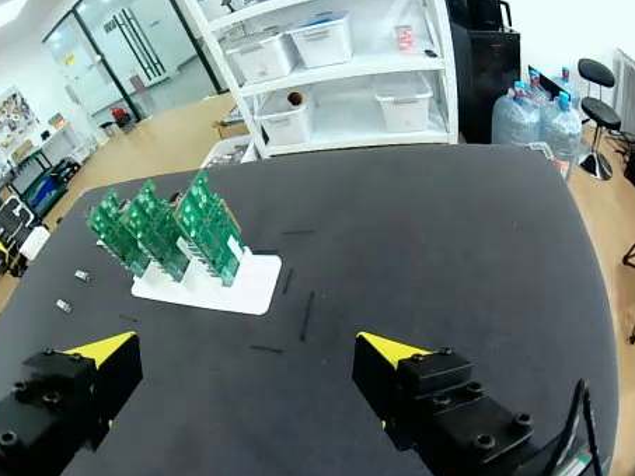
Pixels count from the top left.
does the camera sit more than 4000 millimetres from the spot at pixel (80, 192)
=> No.
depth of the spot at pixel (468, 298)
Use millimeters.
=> About 274 millimetres.
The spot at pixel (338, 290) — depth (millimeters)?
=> About 317 millimetres.
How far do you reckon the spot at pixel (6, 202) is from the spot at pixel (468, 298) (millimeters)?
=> About 3597 millimetres.
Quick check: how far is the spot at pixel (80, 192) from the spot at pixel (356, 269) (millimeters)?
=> About 3506 millimetres.
